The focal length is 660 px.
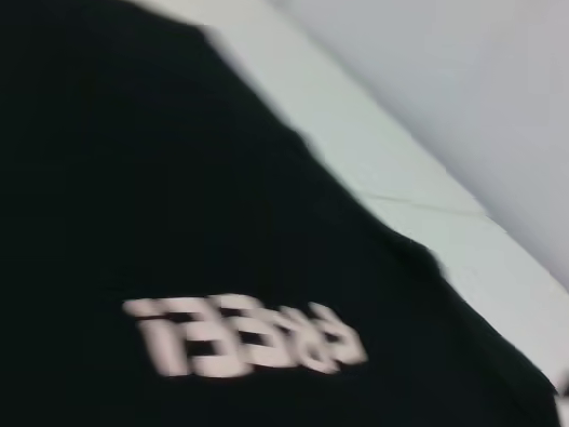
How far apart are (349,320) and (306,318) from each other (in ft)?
0.15

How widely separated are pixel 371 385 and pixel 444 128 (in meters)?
0.69

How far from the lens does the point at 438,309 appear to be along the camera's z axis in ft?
1.89

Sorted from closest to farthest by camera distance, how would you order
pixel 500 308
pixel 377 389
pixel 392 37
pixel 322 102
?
1. pixel 377 389
2. pixel 500 308
3. pixel 322 102
4. pixel 392 37

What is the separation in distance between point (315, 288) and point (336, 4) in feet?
2.61

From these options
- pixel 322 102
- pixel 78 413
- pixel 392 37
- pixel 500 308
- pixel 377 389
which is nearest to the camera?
pixel 78 413

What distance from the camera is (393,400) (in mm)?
421

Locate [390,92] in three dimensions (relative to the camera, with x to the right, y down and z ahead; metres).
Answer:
(0.174, -0.200, 1.094)

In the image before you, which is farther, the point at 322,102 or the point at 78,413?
the point at 322,102

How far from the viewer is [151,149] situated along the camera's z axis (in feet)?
1.57

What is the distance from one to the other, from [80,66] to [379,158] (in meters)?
0.44

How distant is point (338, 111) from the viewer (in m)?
0.91

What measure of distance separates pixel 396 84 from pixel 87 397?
2.963 feet

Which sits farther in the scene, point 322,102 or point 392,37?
point 392,37

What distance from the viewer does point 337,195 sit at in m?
0.64

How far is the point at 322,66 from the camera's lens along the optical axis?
1.07 metres

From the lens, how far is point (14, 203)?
33.9cm

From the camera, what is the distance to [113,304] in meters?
0.33

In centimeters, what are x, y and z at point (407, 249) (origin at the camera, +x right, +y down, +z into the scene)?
(11.5, 3.3, 61.9)

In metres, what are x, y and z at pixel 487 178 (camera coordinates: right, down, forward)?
(0.302, -0.052, 0.997)

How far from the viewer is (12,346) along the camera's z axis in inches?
10.56

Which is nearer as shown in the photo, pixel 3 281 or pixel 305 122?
pixel 3 281

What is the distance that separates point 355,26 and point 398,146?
0.28 metres
